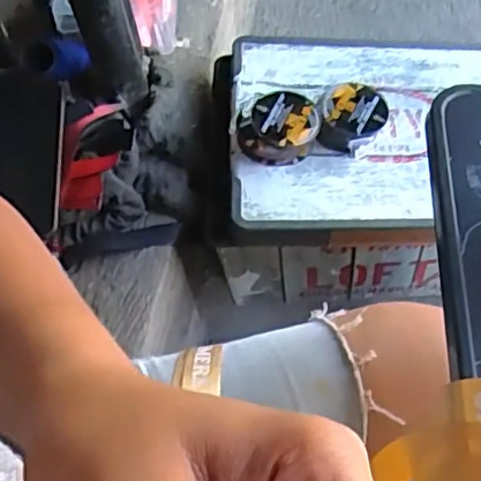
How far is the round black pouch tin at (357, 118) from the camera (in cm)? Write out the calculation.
Edge pixels: (320, 116), (389, 116)
Real size: about 7.9 cm
Size in the image = 389 - 320 = 69 px
Focal length: about 650 px
Depth = focal length * real size / size in the image = 650 * 7.9 / 69 = 74.4 cm
